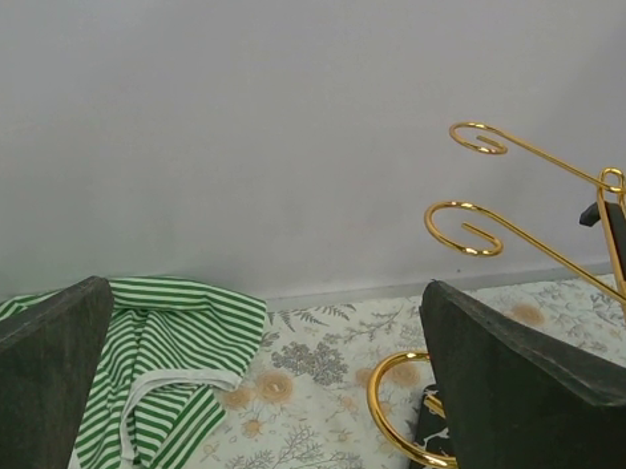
Along the camera's viewing axis, the spot at pixel [1, 295] is 0.545 metres out.
Along the camera's viewing axis, the spot at pixel [582, 83] is 0.600 metres out.
Along the camera's viewing axis, the spot at pixel [403, 389] is 0.571 metres out.
Along the camera's viewing axis, the spot at pixel [28, 93] is 0.424 metres out.
Along the camera's viewing axis, the spot at pixel [178, 67] is 0.451 metres out.
